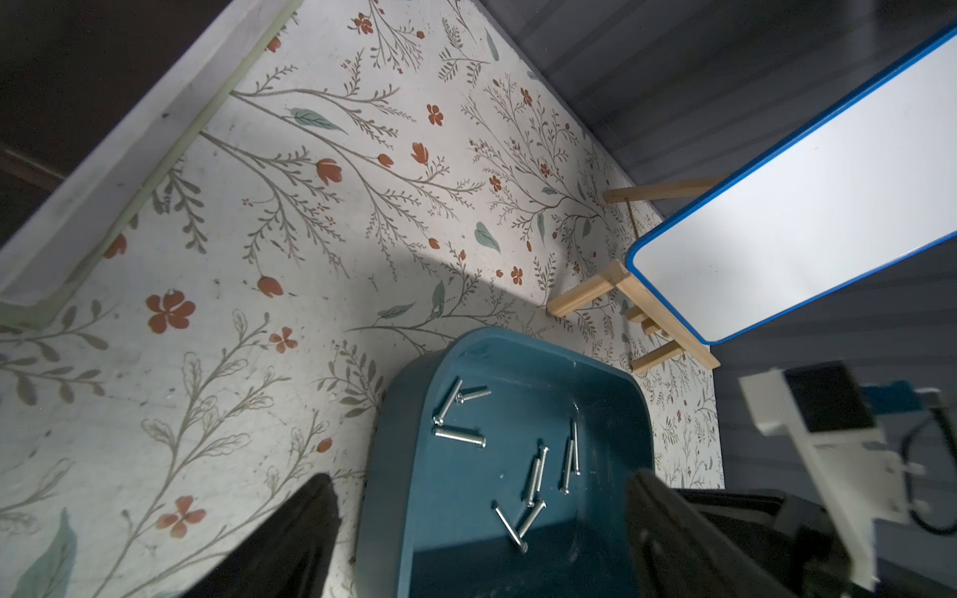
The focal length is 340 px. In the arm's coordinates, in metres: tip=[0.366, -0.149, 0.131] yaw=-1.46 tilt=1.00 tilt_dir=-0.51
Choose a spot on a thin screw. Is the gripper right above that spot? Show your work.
Thin screw: at (450, 399)
Where the gripper would land: (332, 451)
Offset right in the picture ≈ 0.070 m
Offset up in the picture ≈ 0.024 m
Picture right, in the arm's axes = (cos(yaw), sin(yaw)) = (cos(-1.46), sin(-1.46)) = (0.111, -0.994)
Picture up, in the arm's axes = (-sin(yaw), cos(yaw)) = (0.994, 0.111)
Move = offset right × picture right + offset up × picture up = 0.070 × (0.111, -0.994) + 0.024 × (0.994, 0.111) = (0.032, -0.067) m
New position = tip + move = (0.366, -0.149) + (0.032, -0.067) = (0.398, -0.216) m
Length of the move = √(0.032² + (-0.067)²) = 0.074 m
Lined up (within 0.02 m)? 0.074 ≥ 0.02, so no
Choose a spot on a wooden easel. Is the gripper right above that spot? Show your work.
Wooden easel: at (646, 302)
Where the gripper would land: (332, 451)
Offset right in the picture ≈ 0.215 m
Offset up in the picture ≈ 0.097 m
Picture right, in the arm's axes = (cos(yaw), sin(yaw)) = (cos(-1.46), sin(-1.46)) = (0.111, -0.994)
Picture up, in the arm's axes = (-sin(yaw), cos(yaw)) = (0.994, 0.111)
Move = offset right × picture right + offset up × picture up = 0.215 × (0.111, -0.994) + 0.097 × (0.994, 0.111) = (0.120, -0.203) m
New position = tip + move = (0.366, -0.149) + (0.120, -0.203) = (0.486, -0.352) m
Length of the move = √(0.120² + (-0.203)²) = 0.236 m
Lined up (within 0.02 m)? 0.236 ≥ 0.02, so no
